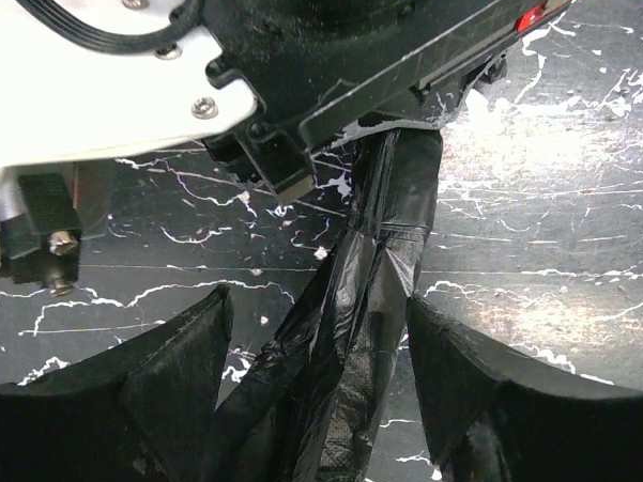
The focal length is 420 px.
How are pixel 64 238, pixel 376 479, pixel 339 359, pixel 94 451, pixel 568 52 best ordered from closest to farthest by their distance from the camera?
pixel 94 451, pixel 64 238, pixel 339 359, pixel 568 52, pixel 376 479

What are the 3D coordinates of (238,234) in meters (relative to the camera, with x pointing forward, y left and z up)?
(0.222, 0.044, 0.003)

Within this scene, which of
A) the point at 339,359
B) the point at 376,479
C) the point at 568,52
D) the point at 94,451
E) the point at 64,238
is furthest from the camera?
the point at 376,479

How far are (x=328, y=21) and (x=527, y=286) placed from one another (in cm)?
16.7

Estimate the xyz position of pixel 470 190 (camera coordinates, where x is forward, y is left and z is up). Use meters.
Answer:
(0.200, -0.071, 0.024)

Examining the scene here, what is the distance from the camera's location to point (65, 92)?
0.287 feet

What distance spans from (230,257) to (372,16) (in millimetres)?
160

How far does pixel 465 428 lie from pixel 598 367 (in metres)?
0.156

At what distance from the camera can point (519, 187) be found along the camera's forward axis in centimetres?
19.6

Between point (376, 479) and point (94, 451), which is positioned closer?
point (94, 451)

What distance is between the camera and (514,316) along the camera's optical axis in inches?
8.05

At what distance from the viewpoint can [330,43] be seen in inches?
3.46

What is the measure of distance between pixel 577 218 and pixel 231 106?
174 mm

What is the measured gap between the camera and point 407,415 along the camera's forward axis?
0.723ft

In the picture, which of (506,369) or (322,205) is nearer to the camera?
(506,369)

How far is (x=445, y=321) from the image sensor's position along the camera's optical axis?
0.380 ft

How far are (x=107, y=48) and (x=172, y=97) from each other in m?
0.018

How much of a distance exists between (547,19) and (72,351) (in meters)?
0.281

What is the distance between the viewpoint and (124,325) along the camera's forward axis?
240 mm

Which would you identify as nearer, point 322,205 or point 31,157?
point 31,157

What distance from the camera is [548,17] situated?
10.7 centimetres

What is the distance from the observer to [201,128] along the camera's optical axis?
0.293 feet

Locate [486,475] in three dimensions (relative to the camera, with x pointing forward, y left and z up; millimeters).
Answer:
(79, -32, -45)
